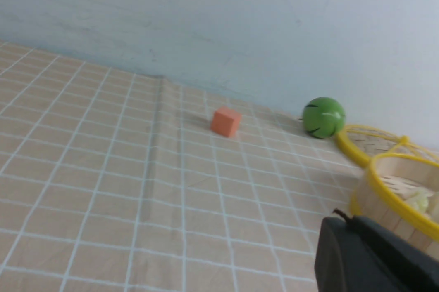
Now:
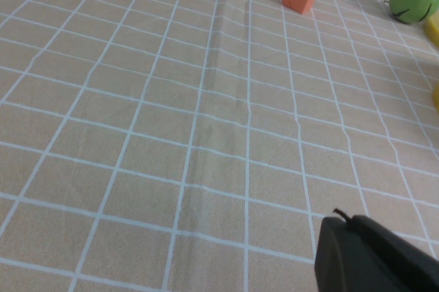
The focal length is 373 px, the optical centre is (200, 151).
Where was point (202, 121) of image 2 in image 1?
[137, 258]
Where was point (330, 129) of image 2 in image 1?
[260, 252]
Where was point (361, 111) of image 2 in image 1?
[286, 230]
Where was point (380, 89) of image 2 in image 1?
[301, 205]
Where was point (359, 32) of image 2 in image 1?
[280, 150]
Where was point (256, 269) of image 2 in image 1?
out of view
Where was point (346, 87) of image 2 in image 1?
[272, 206]
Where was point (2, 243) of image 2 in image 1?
out of view
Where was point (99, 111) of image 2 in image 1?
[33, 259]
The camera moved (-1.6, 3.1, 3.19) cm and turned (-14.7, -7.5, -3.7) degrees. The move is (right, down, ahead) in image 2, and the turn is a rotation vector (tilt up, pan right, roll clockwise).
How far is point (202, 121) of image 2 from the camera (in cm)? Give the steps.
In image 1: (137, 258)
Lens distortion: small
Without the rotation = (137, 258) rotated by (14.7, 7.5, 3.7) degrees = (185, 156)
Shift in y = 156 − 121 = 35 px
Pixels from centre = 156 − 151 = 5 px
Depth = (focal length × move down − pixels from centre × move ahead) ÷ shift = (373 × 3.1 − 5 × 3.19) ÷ 35 = (1156.3 − 15.95) ÷ 35 = 1140.35 ÷ 35 = 32.6 cm
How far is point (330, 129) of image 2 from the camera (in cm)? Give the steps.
In image 1: (260, 252)
Lens distortion: small
Without the rotation = (260, 252) rotated by (14.7, 7.5, 3.7) degrees = (305, 160)
Shift in y = 160 − 129 = 31 px
Pixels from centre = 160 − 151 = 9 px
Depth = (focal length × move down − pixels from centre × move ahead) ÷ shift = (373 × 3.1 − 9 × 3.19) ÷ 31 = (1156.3 − 28.71) ÷ 31 = 1127.59 ÷ 31 = 36.4 cm
